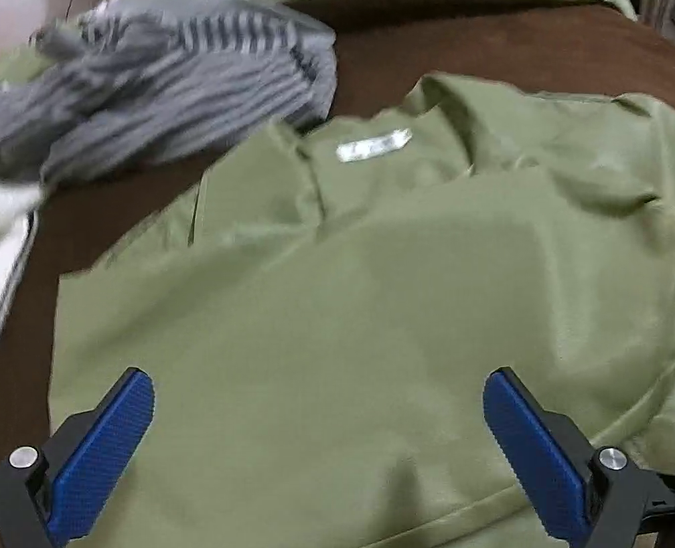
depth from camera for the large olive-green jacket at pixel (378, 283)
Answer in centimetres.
Depth: 18.7 cm.

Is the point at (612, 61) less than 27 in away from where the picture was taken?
yes

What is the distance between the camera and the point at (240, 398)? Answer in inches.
Its depth is about 6.9 in.

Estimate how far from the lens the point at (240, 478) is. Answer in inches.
Approximately 6.1 in.

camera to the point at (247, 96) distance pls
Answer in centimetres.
The camera is 36.3 cm from the point at (247, 96).

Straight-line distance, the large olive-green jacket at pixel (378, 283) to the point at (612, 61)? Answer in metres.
Somewhere around 0.508 m.

